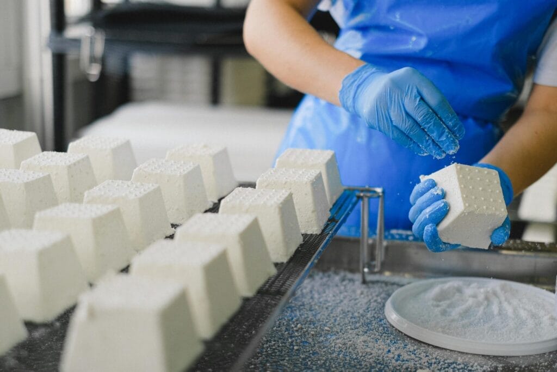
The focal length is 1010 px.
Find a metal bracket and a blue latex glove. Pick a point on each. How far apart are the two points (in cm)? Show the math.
Metal bracket: at (365, 247), depth ≈ 138.2 cm
Blue latex glove: at (403, 109), depth ≈ 134.0 cm
Offset across the image ≈ 19.2 cm
Depth offset = 138.2 − 134.0 = 4.2 cm
Total distance = √(offset across the image² + depth offset²) = √(19.2² + 4.2²) = 19.7 cm
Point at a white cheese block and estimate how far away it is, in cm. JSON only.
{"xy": [195, 278], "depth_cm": 99.6}
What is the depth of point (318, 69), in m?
1.468
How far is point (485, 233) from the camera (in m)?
1.290
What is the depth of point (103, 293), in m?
0.929
